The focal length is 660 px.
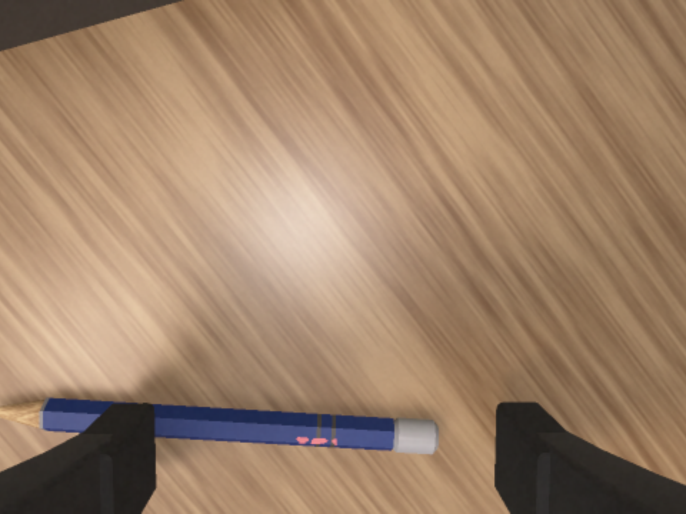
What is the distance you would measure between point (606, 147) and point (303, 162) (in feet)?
0.226

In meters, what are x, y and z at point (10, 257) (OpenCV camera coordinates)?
(-0.075, 0.000, 0.147)

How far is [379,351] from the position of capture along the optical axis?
153 millimetres

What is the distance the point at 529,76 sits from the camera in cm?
14.8

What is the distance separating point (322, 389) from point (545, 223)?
0.064 metres

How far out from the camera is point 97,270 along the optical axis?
148 millimetres

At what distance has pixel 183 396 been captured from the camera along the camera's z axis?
0.152 meters

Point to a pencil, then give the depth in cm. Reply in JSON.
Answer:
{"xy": [239, 424], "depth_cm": 14.6}

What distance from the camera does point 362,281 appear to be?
15.1 cm

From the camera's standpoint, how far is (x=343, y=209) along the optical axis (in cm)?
14.9

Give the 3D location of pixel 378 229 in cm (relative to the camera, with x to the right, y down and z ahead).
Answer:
(0.8, -0.6, 15.0)

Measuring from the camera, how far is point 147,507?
0.154m

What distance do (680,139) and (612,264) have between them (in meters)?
0.032

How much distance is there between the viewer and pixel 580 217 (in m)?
0.152

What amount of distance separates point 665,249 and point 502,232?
38mm
